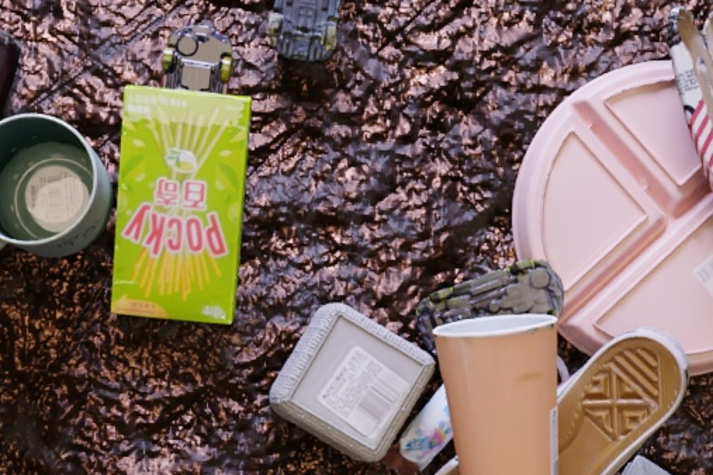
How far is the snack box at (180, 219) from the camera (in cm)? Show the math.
Edges: (187, 91), (171, 319)
Real size ~ 15.7 cm
Size in the image = sqrt((187 - 171)**2 + (319 - 91)**2) = 229 px
Focal length ~ 1290 px
Distance = focal length * real size / size in the image = 1290 * 15.7 / 229 = 88.4 cm
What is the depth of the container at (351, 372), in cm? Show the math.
Edges: (294, 348), (409, 416)
Real size ~ 9.0 cm
Size in the image = sqrt((409 - 294)**2 + (416 - 348)**2) = 134 px
Distance = focal length * real size / size in the image = 1290 * 9.0 / 134 = 86.6 cm
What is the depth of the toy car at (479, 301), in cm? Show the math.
Edges: (415, 324), (561, 283)
Real size ~ 10.7 cm
Size in the image = sqrt((561 - 415)**2 + (324 - 283)**2) = 152 px
Distance = focal length * real size / size in the image = 1290 * 10.7 / 152 = 90.8 cm
